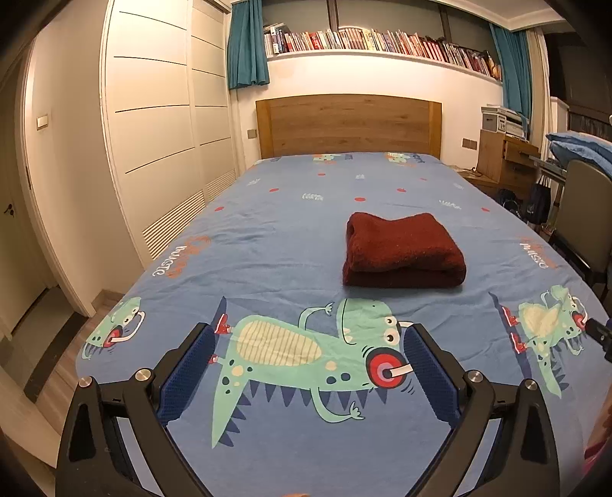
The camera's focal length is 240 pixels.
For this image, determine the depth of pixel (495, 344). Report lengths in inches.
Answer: 9.3 inches.
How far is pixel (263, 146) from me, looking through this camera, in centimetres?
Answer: 159.1 centimetres.
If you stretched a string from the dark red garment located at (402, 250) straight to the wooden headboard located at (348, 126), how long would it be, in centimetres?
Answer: 149.2 centimetres.
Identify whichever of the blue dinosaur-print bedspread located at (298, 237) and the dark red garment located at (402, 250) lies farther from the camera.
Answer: The blue dinosaur-print bedspread.
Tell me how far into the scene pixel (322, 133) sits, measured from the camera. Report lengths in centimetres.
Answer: 152.6 centimetres.
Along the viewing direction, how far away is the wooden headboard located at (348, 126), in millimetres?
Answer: 1489 millimetres.
